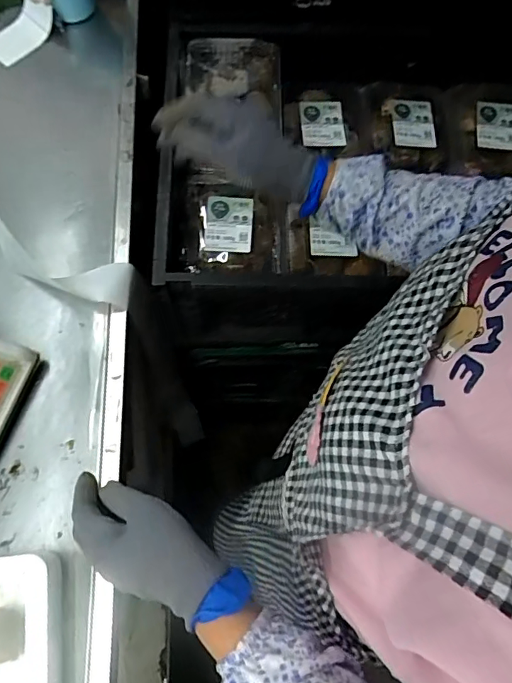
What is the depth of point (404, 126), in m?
0.720
